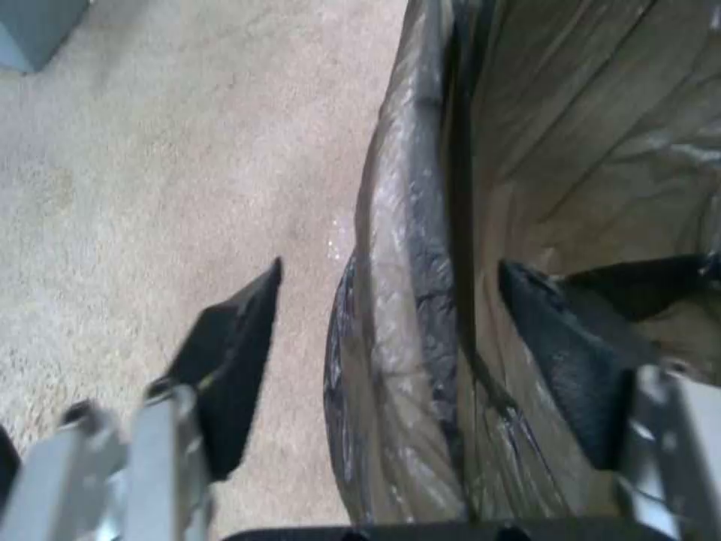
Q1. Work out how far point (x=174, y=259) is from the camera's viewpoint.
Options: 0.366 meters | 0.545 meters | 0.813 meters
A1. 0.366 meters

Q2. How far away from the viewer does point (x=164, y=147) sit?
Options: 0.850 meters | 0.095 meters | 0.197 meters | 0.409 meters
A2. 0.409 meters

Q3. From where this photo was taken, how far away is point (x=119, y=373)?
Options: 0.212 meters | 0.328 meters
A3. 0.328 meters

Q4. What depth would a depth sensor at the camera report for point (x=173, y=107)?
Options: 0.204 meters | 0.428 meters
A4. 0.428 meters

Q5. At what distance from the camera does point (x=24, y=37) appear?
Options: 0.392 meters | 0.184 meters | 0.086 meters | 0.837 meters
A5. 0.392 meters

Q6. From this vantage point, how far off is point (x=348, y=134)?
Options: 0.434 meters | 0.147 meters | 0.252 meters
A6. 0.434 meters

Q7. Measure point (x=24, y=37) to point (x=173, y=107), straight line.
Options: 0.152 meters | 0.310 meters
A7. 0.152 meters

